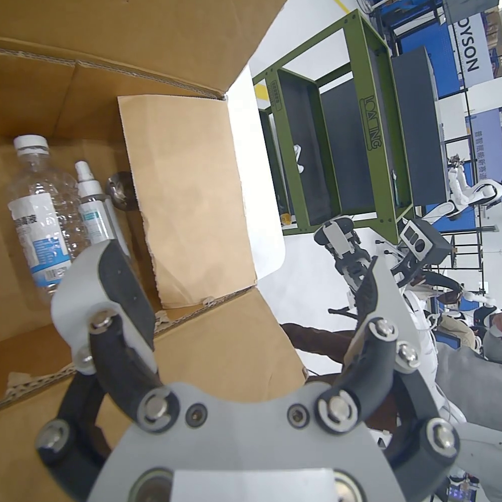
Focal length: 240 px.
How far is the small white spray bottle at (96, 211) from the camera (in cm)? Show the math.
Physical size ≈ 3.4 cm
Opposite edges: (82, 217), (111, 206)
Apparent size = sqrt((111 - 82)^2 + (217 - 206)^2) = 31 px
Depth = focal length * physical size / apparent size = 240 * 3.4 / 31 = 26.3 cm
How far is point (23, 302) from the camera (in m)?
0.232
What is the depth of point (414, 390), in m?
0.071
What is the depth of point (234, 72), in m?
0.263
